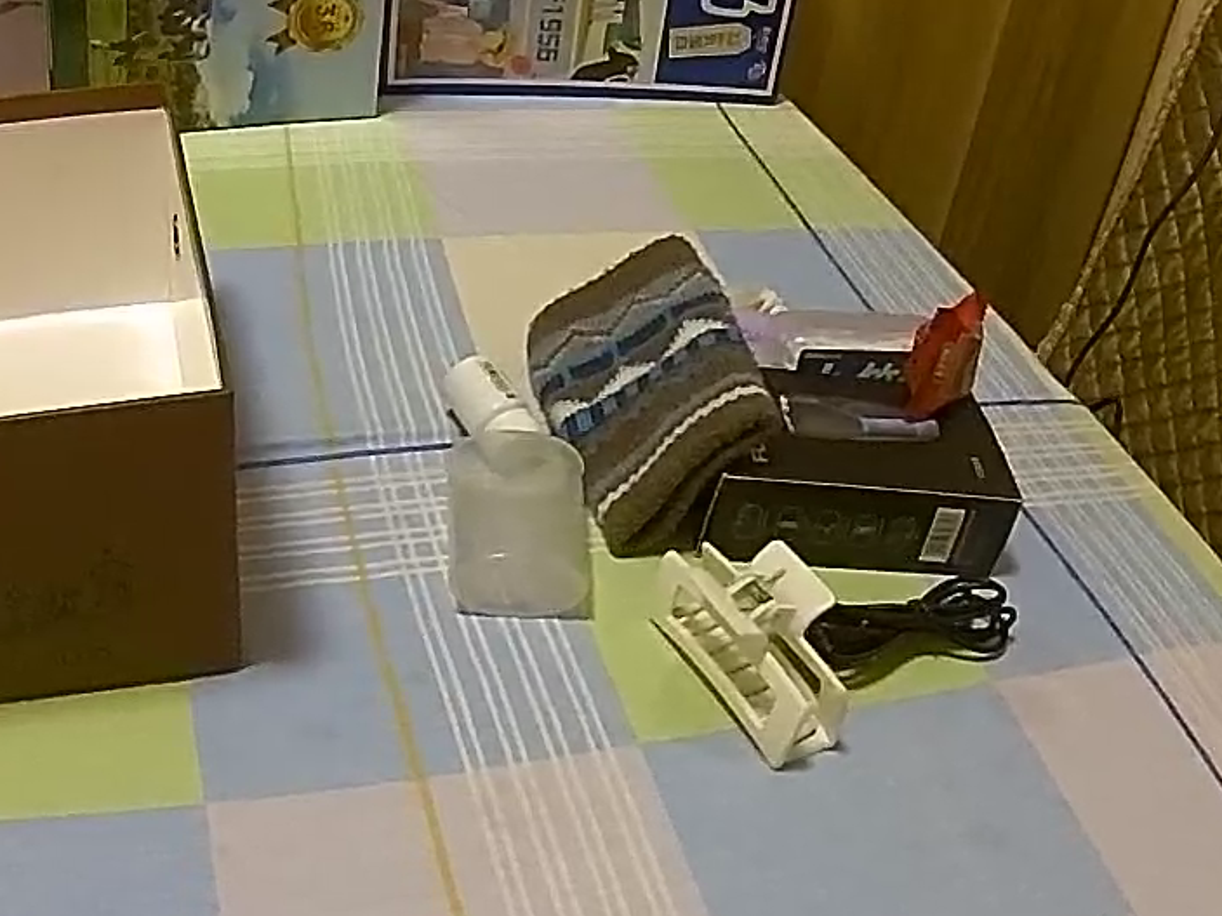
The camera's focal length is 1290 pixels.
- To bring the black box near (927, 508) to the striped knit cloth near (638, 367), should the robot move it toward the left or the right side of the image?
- Left.
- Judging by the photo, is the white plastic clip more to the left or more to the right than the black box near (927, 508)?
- Left.
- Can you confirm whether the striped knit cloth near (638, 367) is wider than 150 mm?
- No.
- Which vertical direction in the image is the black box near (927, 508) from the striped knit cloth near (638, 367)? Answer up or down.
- Down.
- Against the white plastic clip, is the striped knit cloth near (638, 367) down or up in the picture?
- Up.
